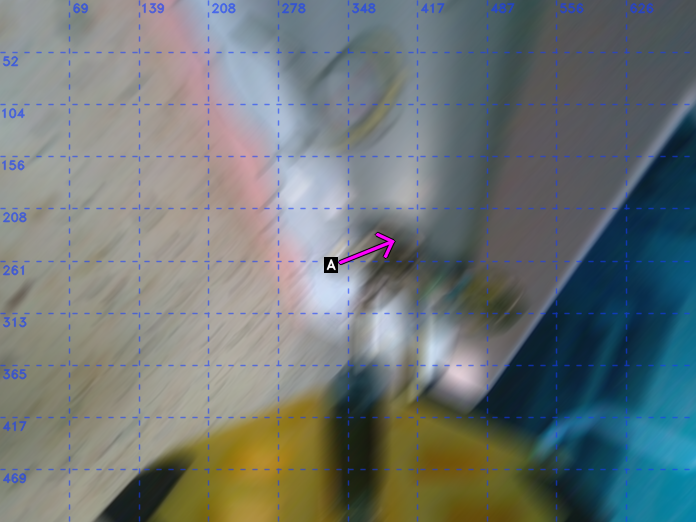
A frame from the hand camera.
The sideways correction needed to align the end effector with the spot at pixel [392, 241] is 0.008 meters to the right.
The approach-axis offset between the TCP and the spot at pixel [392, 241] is 0.012 meters.
